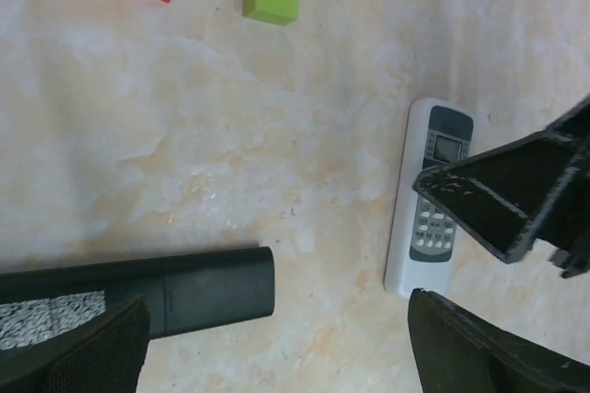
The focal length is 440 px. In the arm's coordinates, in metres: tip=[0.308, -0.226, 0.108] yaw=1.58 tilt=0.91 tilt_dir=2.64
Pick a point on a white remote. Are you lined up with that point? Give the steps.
White remote: at (438, 122)
Going straight down, the gripper lands at: (196, 269)
Offset right in the image ≈ 0.166 m
Offset up in the image ≈ 0.084 m
Image right, in the arm's axes = (cos(yaw), sin(yaw)) = (cos(1.58), sin(1.58)) = (-0.009, 1.000)
Image up, in the arm's axes = (-sin(yaw), cos(yaw)) = (-1.000, -0.009)
Move = offset right × image right + offset up × image up = 0.166 × (-0.009, 1.000) + 0.084 × (-1.000, -0.009) = (-0.085, 0.165) m
Target = tip + move = (0.308, -0.226) + (-0.085, 0.165) = (0.223, -0.061) m
Distance to move = √((-0.085)² + 0.165²) = 0.186 m
Lined up (within 0.02 m)? 0.186 ≥ 0.02, so no
